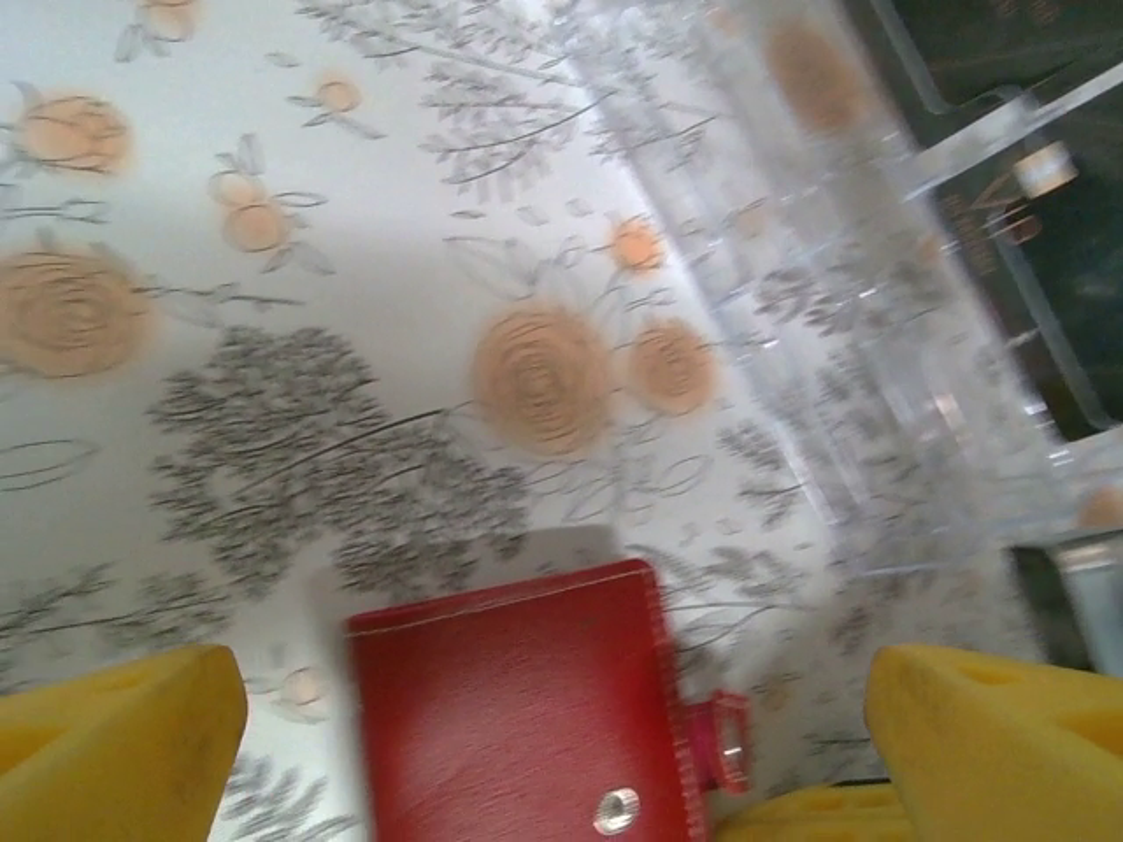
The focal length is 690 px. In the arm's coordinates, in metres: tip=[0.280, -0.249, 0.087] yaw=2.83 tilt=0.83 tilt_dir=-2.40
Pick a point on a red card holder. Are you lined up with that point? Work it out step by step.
Red card holder: at (523, 720)
Spot straight below the gripper: (453, 647)
Offset right in the picture ≈ 0.015 m
Offset up in the picture ≈ -0.015 m
Picture right, in the arm's axes = (cos(yaw), sin(yaw)) = (cos(2.83), sin(2.83)) = (-0.952, 0.307)
Picture up, in the arm's axes = (-sin(yaw), cos(yaw)) = (-0.307, -0.952)
Move = offset right × picture right + offset up × picture up = 0.015 × (-0.952, 0.307) + (-0.015) × (-0.307, -0.952) = (-0.010, 0.019) m
Target = tip + move = (0.280, -0.249) + (-0.010, 0.019) = (0.270, -0.230) m
Length of the move = √((-0.010)² + 0.019²) = 0.021 m
Lined up (within 0.02 m)? 0.021 ≥ 0.02, so no
